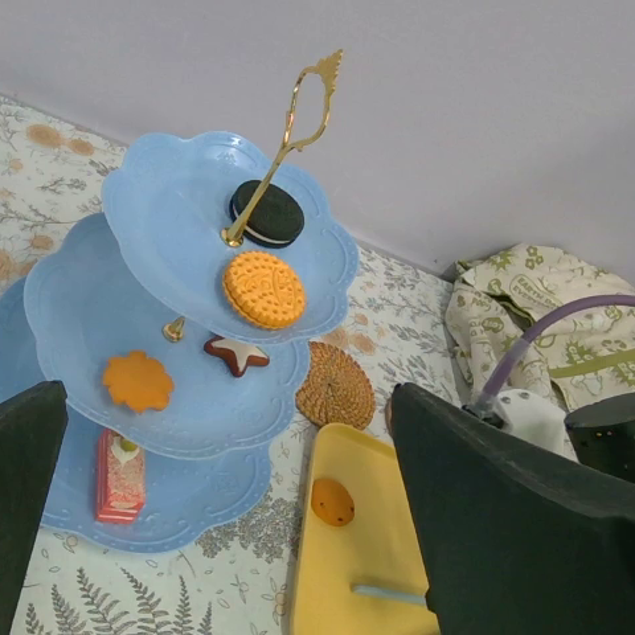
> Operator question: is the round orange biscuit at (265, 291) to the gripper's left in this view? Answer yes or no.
No
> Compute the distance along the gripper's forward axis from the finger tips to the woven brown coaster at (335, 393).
Close to 9.3 inches.
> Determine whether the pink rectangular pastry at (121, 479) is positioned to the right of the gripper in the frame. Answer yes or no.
No
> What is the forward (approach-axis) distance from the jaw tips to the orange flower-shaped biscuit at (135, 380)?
4.6 inches.
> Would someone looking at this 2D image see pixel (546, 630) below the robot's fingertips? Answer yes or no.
Yes.
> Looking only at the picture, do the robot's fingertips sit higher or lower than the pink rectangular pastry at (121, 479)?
In the picture, the robot's fingertips appear higher than the pink rectangular pastry at (121, 479).
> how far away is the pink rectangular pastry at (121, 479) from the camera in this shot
That's 15.3 inches.
